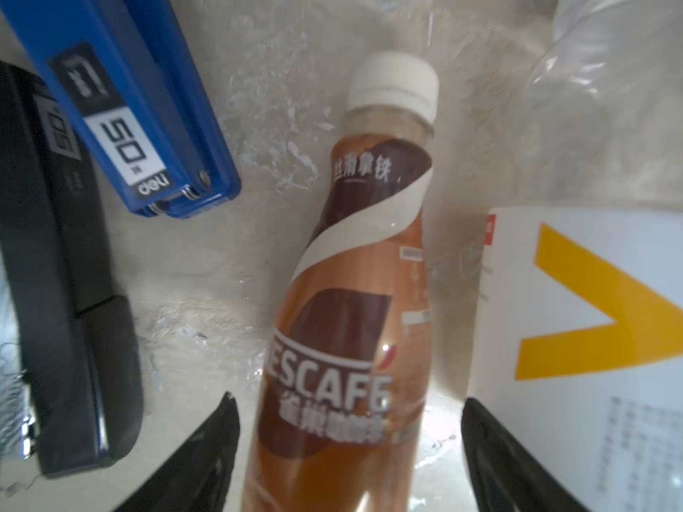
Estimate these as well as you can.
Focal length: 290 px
Which edge should a side-to-side scan start from, left or right, if the white-labelled bottle at x=612, y=319 is meant to come ahead of the blue-and-black stapler at x=133, y=111?
right
Scanning upward from the bottom edge of the image, which of the blue-and-black stapler at x=133, y=111 or the white-labelled bottle at x=612, y=319 do you hit first?
the white-labelled bottle
If a divider were set up midway between the blue-and-black stapler at x=133, y=111 and the white-labelled bottle at x=612, y=319, which compartment would the white-labelled bottle at x=612, y=319 end up in, from the camera's view: left or right?
right
